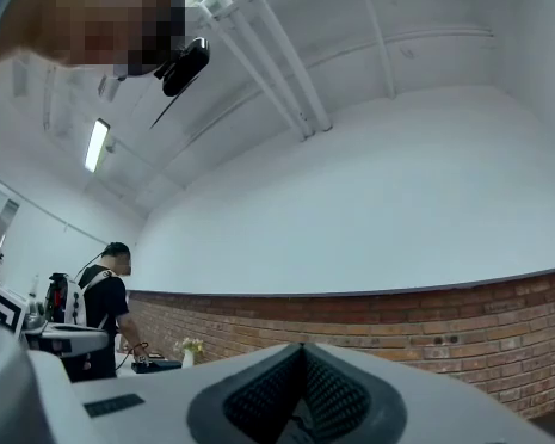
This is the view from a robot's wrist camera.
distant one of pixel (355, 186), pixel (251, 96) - pixel (251, 96)
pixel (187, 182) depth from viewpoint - 272.6 cm
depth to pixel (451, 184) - 66.5 cm
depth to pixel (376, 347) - 60.2 cm
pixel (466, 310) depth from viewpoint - 45.0 cm
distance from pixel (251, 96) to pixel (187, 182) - 167.1 cm
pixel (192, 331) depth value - 134.9 cm
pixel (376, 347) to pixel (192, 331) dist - 145.7 cm
